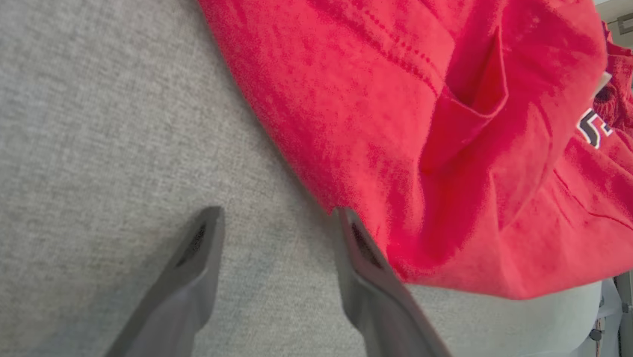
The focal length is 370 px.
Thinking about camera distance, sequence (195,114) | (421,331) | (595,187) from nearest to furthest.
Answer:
(421,331) < (195,114) < (595,187)

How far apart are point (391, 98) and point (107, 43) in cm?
7.6

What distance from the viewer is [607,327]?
1.924 meters

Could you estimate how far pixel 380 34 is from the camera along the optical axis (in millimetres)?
106

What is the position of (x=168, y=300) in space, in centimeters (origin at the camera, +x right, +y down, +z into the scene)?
(-2.9, 2.4, 6.8)

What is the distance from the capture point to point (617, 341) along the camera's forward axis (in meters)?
1.987

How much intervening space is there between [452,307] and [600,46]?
0.137m

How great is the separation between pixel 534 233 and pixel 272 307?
0.132 meters

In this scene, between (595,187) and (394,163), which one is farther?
(595,187)

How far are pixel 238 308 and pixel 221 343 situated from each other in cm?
1.2

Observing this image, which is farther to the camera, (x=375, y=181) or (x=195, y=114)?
(x=375, y=181)

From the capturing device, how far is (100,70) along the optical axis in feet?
0.244

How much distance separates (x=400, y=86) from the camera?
112 millimetres

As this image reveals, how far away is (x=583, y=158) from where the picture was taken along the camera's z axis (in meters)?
0.231

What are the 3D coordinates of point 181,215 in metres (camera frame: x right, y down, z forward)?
(-0.035, 0.009, 0.091)

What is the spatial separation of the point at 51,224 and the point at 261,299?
6.6cm

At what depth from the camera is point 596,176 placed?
23.2 cm

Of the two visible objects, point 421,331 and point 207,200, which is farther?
point 207,200

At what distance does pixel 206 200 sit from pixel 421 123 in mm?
69

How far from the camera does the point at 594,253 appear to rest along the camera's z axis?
20.5cm

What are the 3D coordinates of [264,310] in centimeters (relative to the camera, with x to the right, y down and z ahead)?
(-1.7, 4.3, 11.7)

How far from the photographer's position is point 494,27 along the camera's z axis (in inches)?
5.65

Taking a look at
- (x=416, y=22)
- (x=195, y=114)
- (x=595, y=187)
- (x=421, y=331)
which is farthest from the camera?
(x=595, y=187)
